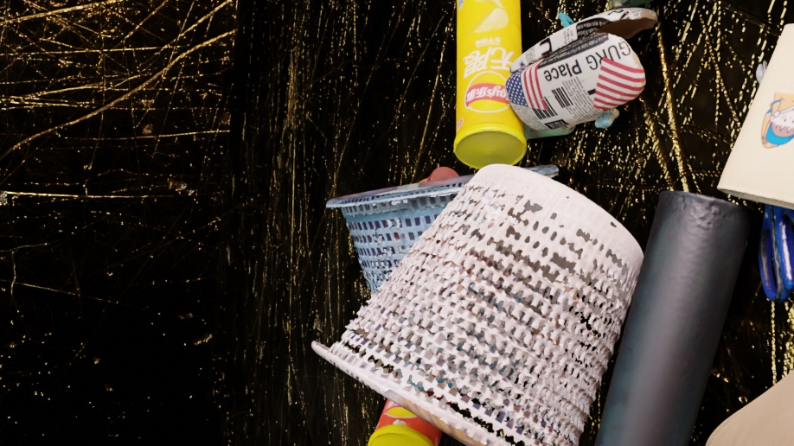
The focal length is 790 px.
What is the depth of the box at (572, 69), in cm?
69.5
